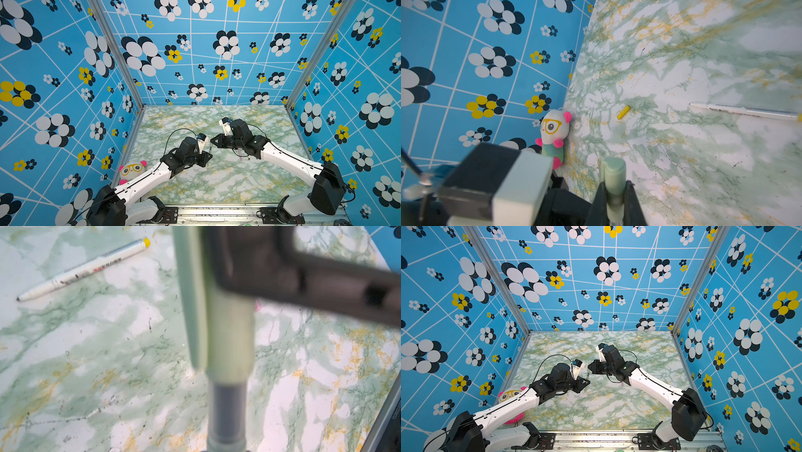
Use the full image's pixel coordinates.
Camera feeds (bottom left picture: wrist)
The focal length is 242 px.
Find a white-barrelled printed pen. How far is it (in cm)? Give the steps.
Location: (84, 268)
Edge pixels: (17, 300), (149, 241)
Size in the image = √((149 - 17)² + (300 - 241)²) = 145 px
True size ≈ 13.0 cm
Distance = focal length × true size / size in the image = 242 × 13.0 / 145 = 21.7 cm
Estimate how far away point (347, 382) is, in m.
0.360
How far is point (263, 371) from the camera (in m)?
0.295
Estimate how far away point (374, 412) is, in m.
0.368
